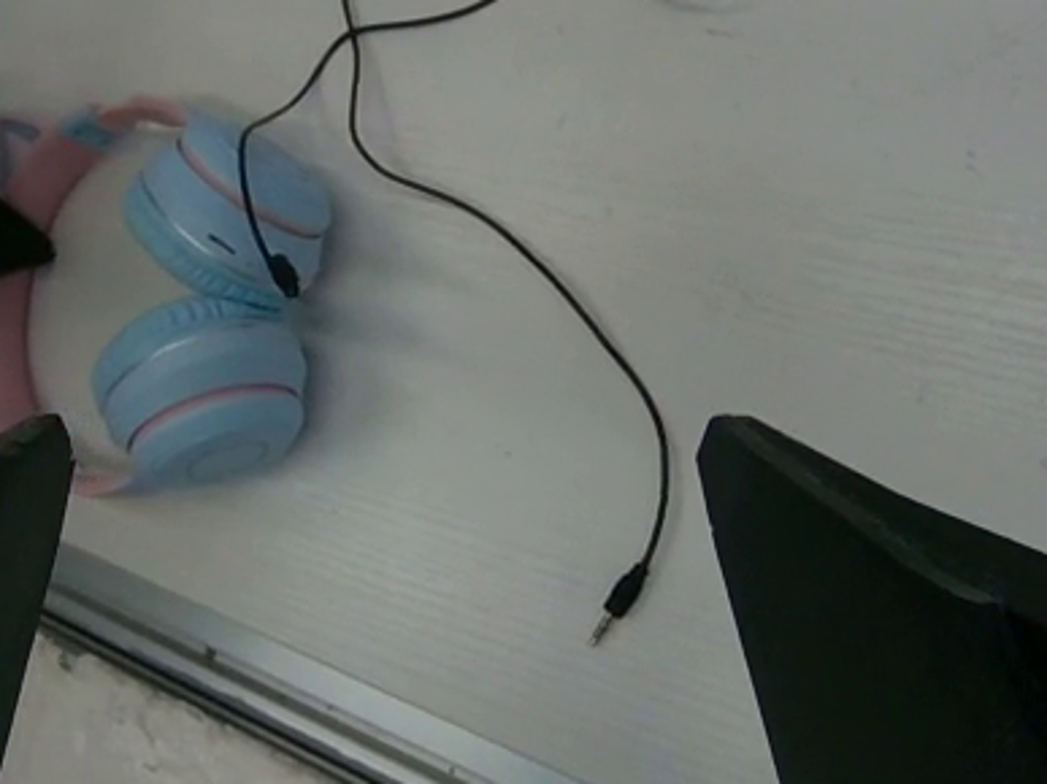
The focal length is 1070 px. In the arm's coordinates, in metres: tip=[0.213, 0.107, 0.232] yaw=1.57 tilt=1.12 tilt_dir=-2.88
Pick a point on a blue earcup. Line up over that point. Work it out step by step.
Blue earcup: pixel (198, 385)
Where the gripper would land: (729, 466)
Error right in the picture ≈ -0.172 m
Error up in the picture ≈ 0.032 m
Picture right, in the arm's axes = (cos(yaw), sin(yaw)) = (cos(1.57), sin(1.57)) = (0.001, 1.000)
Picture up, in the arm's axes = (-sin(yaw), cos(yaw)) = (-1.000, 0.001)
Move = error right × picture right + error up × picture up = -0.172 × (0.001, 1.000) + 0.032 × (-1.000, 0.001) = (-0.032, -0.172) m
Target = tip + move = (0.213, 0.107) + (-0.032, -0.172) = (0.181, -0.065) m
Distance to move = √((-0.032)² + (-0.172)²) = 0.175 m
Lined up already (within 0.02 m)? 0.175 ≥ 0.02, so no
